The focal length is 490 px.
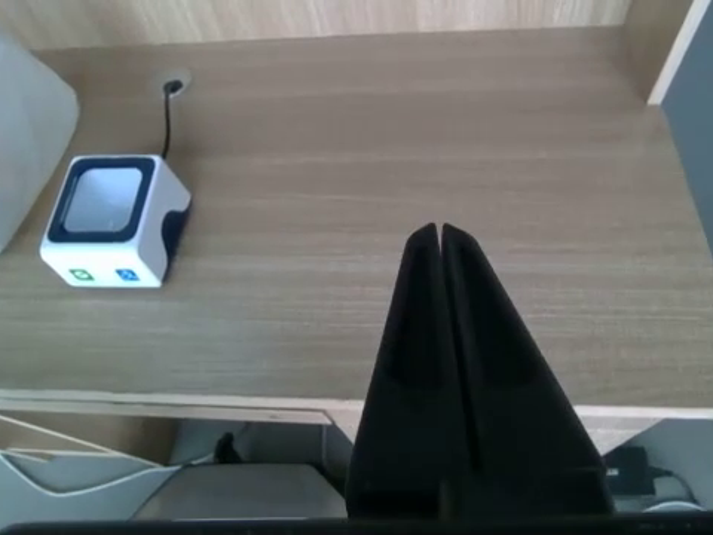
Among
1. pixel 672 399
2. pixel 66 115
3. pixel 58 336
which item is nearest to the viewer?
pixel 672 399

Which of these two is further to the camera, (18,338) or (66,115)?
(66,115)

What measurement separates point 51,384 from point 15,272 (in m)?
0.141

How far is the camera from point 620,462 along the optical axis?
963 millimetres

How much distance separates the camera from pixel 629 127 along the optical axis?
505 millimetres

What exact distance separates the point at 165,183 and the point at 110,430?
0.678m

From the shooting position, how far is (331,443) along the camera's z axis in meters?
1.055

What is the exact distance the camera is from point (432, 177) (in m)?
0.505

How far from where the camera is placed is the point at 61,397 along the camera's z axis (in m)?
0.449

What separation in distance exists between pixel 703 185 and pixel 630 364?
1250 millimetres

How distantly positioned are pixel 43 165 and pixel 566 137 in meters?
0.577

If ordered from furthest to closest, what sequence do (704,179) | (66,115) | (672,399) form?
(704,179) → (66,115) → (672,399)

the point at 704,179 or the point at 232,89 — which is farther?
the point at 704,179

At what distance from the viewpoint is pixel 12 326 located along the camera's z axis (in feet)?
1.559

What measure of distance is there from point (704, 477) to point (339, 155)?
3.347 ft

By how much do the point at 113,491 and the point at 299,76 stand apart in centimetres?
96.3

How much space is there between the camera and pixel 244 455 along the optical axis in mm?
1067

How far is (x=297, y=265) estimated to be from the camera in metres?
0.470

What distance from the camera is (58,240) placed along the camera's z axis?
17.73 inches

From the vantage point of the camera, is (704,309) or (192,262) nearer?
(704,309)

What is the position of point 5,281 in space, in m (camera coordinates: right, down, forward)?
(-0.345, 0.014, 0.505)

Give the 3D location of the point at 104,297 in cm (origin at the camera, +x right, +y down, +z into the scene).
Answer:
(-23.7, 2.9, 48.0)

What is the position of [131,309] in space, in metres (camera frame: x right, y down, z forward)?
(-0.207, 0.039, 0.468)
